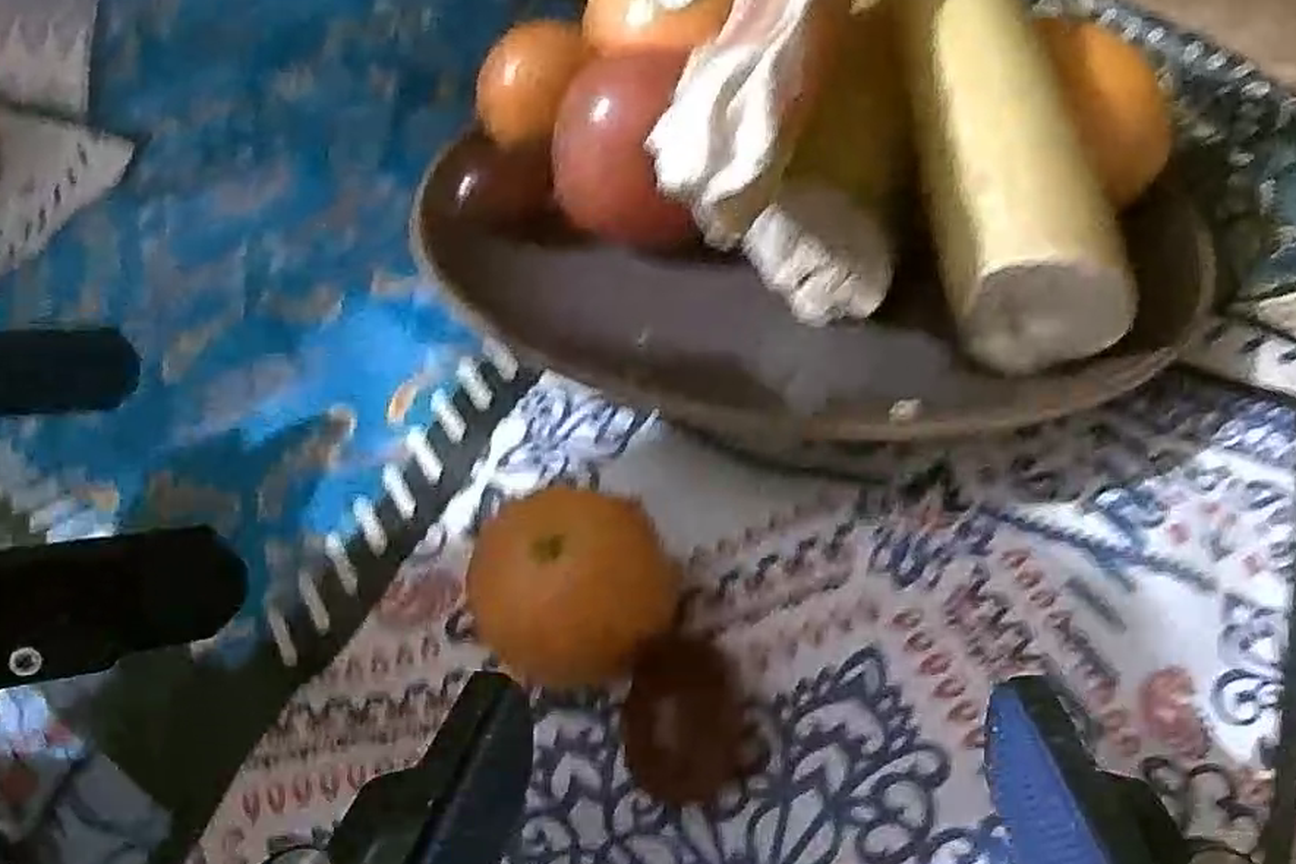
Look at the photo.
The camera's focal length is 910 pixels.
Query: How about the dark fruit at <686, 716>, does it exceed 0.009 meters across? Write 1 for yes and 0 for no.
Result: 1
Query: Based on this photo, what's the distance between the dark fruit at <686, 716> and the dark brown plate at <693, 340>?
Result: It comes to 0.083 meters.
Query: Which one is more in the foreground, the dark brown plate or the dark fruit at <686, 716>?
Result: The dark fruit is closer to the camera.
